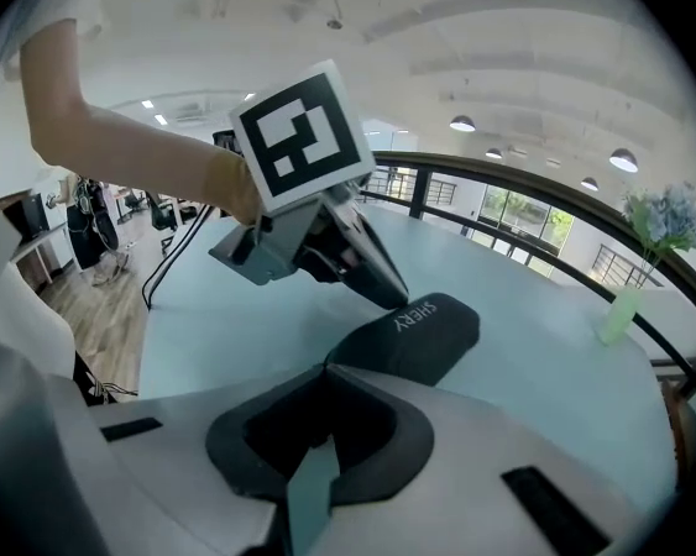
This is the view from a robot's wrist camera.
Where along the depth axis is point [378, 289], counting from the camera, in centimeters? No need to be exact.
15
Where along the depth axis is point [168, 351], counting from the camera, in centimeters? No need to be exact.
13
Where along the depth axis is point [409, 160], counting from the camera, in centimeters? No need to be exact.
73
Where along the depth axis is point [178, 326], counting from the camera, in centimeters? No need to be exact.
16
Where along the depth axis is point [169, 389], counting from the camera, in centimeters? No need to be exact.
10
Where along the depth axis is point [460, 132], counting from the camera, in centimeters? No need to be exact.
400
